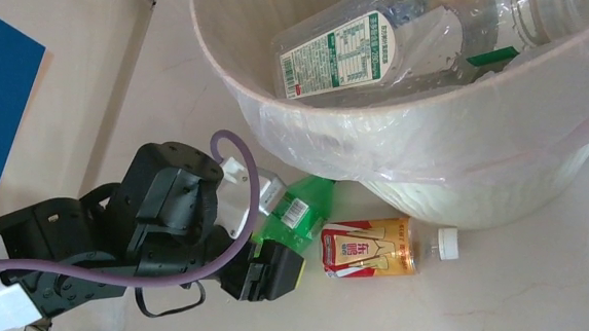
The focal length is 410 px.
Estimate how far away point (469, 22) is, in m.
0.165
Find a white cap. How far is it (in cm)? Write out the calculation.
Location: (447, 235)
Edge pixels: (447, 228), (449, 260)
Span in pixels = √((449 − 447)² + (260 − 228)²) = 32 px
Actual span ≈ 3.0 cm
Distance = focal length × actual span / span in pixels = 410 × 3.0 / 32 = 38.4 cm
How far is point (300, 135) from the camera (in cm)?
19.4
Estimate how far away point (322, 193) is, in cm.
44.5
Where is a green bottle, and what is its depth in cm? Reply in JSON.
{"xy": [301, 213], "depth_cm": 44.4}
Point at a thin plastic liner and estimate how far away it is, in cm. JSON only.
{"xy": [436, 149], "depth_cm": 17.6}
